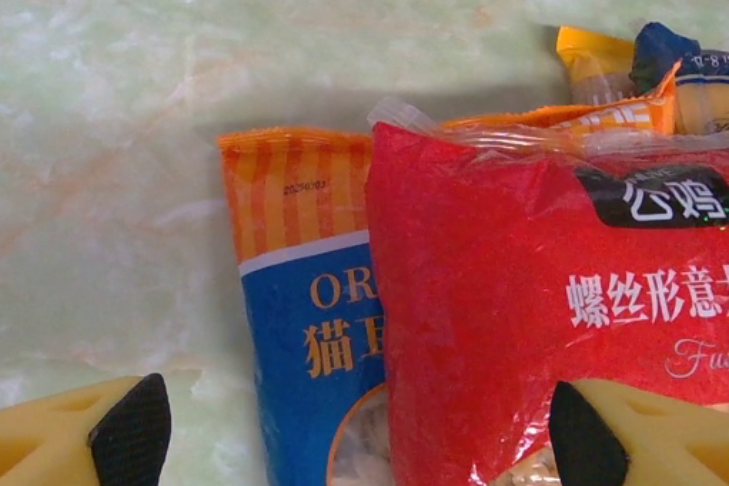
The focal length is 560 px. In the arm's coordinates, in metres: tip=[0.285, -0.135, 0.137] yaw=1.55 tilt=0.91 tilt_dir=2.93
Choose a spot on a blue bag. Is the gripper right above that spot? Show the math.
Blue bag: pixel (320, 396)
Where the gripper would land: (297, 390)
Gap right in the picture ≈ 0.007 m
Gap up in the picture ≈ -0.001 m
Picture right, in the arm's axes = (cos(yaw), sin(yaw)) = (cos(1.55), sin(1.55)) = (0.021, 1.000)
Picture up, in the arm's axes = (-sin(yaw), cos(yaw)) = (-1.000, 0.021)
Move = gap right * picture right + gap up * picture up = 0.007 * (0.021, 1.000) + (-0.001) * (-1.000, 0.021) = (0.001, 0.007) m
Goal = tip + move = (0.285, -0.135) + (0.001, 0.007) = (0.286, -0.128) m
Length of the move = sqrt(0.001^2 + 0.007^2) = 0.007 m
Lined up (within 0.02 m)? 0.007 < 0.02, so yes
